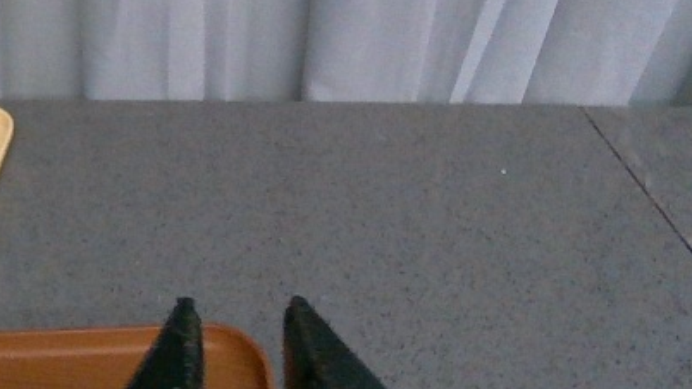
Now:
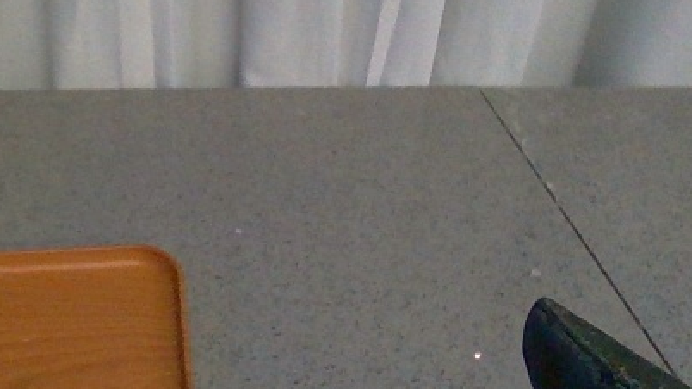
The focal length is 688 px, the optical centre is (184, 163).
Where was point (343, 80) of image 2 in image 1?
[423, 94]
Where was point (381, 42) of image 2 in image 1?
[474, 54]
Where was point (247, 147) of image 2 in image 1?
[321, 181]
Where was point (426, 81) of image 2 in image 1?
[519, 98]
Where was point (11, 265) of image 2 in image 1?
[54, 347]
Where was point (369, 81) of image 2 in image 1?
[453, 97]
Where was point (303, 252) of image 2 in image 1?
[408, 329]
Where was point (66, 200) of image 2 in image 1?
[113, 252]
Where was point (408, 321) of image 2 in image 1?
out of view
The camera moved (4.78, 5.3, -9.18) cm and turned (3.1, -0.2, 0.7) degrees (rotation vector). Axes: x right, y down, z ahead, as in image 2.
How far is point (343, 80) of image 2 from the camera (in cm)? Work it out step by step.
Same point in image 1: (423, 94)
Lens distortion: small
Without the rotation = (423, 94) rotated by (-3.1, 0.2, -0.7) degrees = (424, 128)
Disparity in x = 424 − 343 = 81 px
Pixels from centre = 424 − 184 = 240 px
Depth = (focal length × move right − pixels from centre × move ahead) / disparity = (688 × 4.78 − 240 × (-9.18)) / 81 = (3288.64 − (-2203.2)) / 81 = 5491.84 / 81 = 67.8 cm
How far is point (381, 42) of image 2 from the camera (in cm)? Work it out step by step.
Same point in image 1: (474, 54)
Lens distortion: small
Without the rotation = (474, 54) rotated by (-3.1, 0.2, -0.7) degrees = (474, 88)
Disparity in x = 474 − 381 = 93 px
Pixels from centre = 474 − 184 = 290 px
Depth = (focal length × move right − pixels from centre × move ahead) / disparity = (688 × 4.78 − 290 × (-9.18)) / 93 = (3288.64 − (-2662.2)) / 93 = 5950.84 / 93 = 64.0 cm
